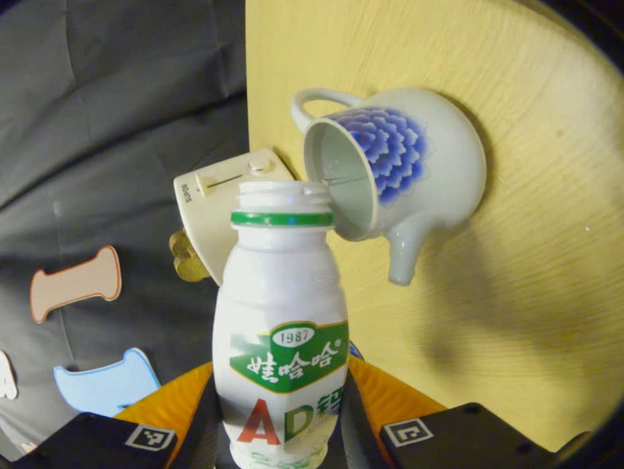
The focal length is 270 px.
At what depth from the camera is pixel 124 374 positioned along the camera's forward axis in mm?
291

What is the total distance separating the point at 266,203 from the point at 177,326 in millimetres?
363

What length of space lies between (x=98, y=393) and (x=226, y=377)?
422mm

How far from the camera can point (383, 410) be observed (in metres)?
0.077

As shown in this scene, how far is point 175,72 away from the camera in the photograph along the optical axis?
13.94 inches

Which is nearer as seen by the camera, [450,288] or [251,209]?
[251,209]

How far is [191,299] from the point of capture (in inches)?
14.37

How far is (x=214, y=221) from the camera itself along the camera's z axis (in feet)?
0.793

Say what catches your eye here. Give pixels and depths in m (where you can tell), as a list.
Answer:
- open teapot (399,164): 0.066 m
- table (558,291)
- water bottle (281,333)

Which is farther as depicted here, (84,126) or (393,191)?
(84,126)

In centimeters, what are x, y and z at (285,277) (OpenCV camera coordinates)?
(-0.8, 1.5, 8.2)

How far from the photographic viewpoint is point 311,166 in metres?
0.099

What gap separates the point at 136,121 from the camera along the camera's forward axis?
1.109ft

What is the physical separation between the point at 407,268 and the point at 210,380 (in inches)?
3.82

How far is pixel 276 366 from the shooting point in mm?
76

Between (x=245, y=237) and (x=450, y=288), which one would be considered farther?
(x=450, y=288)

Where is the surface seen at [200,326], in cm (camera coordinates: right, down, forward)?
(-16.7, 16.1, 36.4)

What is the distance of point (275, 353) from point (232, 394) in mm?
35
